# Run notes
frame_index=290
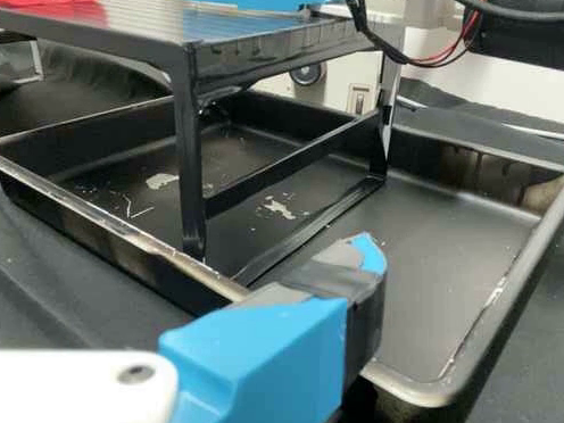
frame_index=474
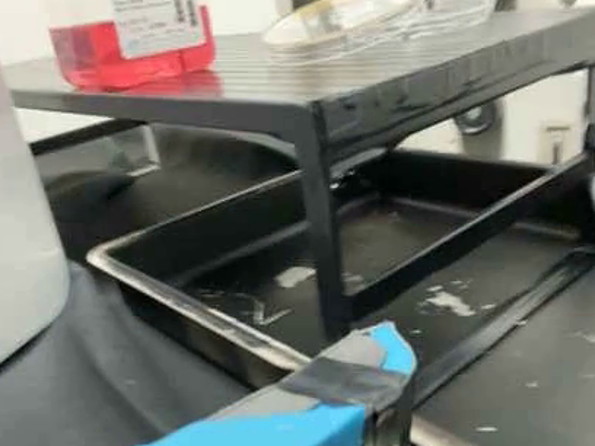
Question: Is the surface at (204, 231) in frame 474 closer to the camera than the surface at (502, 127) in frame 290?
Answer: Yes

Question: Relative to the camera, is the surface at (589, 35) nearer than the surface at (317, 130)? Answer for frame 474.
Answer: No

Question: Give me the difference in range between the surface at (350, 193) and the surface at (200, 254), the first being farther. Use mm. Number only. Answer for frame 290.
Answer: 152

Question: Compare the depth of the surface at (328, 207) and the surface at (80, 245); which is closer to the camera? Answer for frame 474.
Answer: surface at (328, 207)

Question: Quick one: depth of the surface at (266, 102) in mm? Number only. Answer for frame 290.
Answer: 539

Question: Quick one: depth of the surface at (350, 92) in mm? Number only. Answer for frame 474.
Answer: 236

